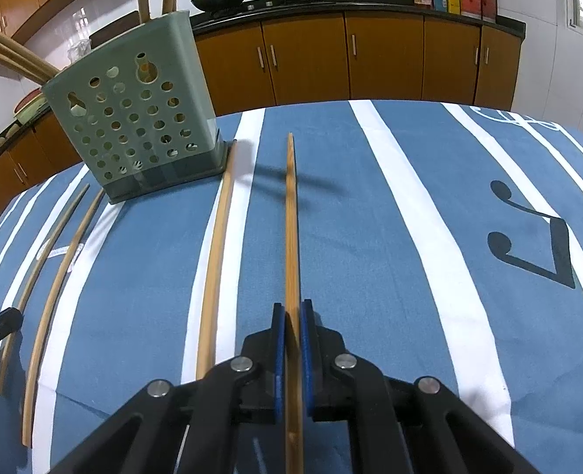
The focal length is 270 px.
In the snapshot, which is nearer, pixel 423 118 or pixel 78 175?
pixel 423 118

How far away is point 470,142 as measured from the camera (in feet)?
0.74

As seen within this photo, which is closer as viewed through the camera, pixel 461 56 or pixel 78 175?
pixel 78 175

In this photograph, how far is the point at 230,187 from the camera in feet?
0.69

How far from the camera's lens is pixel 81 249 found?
193 millimetres

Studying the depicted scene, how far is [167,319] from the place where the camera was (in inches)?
5.45

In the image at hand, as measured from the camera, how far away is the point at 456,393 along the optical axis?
9.1 cm

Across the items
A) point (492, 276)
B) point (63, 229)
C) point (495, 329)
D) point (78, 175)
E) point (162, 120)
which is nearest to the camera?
point (495, 329)

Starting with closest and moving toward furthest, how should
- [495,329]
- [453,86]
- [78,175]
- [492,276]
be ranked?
[495,329]
[492,276]
[78,175]
[453,86]

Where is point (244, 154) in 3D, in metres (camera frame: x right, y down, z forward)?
(-0.044, -0.079, 0.245)

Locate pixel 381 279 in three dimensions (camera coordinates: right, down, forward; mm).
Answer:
(48, 23, 139)

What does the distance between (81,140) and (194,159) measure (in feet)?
0.37

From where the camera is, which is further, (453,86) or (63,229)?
(453,86)

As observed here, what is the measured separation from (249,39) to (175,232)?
1.21 m

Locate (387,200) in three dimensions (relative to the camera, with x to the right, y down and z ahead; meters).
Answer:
(0.067, -0.026, 0.179)

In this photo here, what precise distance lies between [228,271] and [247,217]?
0.04m

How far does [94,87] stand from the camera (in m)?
0.14

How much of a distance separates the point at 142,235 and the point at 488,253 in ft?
0.81

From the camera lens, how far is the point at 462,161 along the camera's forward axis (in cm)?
20.4

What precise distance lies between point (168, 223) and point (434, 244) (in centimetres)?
18.9

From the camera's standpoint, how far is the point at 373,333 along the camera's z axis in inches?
4.70

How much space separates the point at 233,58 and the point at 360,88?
25.51 inches

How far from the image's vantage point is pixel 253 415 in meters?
0.06
